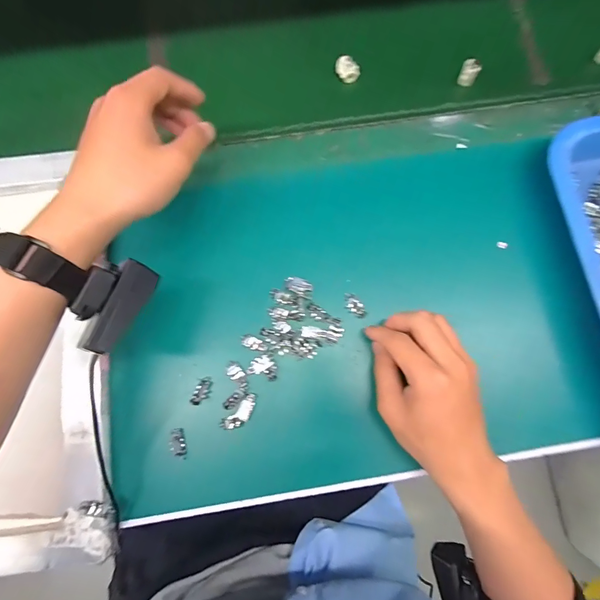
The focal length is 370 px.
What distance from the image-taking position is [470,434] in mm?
277

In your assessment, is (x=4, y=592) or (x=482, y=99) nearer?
(x=482, y=99)

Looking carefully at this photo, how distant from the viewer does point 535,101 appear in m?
0.399

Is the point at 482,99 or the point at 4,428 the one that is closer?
the point at 4,428

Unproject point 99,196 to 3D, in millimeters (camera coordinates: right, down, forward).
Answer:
(-130, -66, 251)

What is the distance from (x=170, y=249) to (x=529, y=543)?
39.9 centimetres

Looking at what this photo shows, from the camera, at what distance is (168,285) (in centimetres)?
37.3

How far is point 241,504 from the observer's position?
1.056ft

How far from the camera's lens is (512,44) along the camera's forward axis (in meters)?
0.413

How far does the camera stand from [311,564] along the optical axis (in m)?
0.407

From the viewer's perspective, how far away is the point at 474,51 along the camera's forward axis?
16.25 inches

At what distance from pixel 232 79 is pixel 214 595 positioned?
580 mm

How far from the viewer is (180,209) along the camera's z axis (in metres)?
0.372

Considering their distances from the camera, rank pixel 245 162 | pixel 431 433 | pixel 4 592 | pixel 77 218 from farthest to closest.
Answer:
pixel 4 592 → pixel 245 162 → pixel 431 433 → pixel 77 218

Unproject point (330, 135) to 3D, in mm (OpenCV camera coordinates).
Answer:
(32, -172, 396)

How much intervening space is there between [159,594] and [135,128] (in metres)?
0.499

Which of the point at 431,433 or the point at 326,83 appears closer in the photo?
the point at 431,433

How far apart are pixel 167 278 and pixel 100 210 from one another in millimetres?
127

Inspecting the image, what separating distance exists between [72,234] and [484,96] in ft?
1.377

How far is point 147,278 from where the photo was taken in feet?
1.203

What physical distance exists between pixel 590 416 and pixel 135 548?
55.4 centimetres

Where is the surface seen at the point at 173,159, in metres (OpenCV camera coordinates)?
(-0.093, -0.103, 0.284)

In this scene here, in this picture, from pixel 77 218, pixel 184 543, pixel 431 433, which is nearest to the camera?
pixel 77 218
